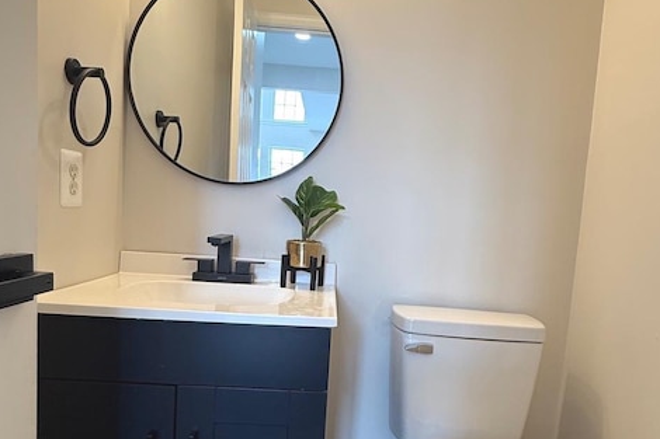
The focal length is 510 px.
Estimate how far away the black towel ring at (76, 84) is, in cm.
115.3
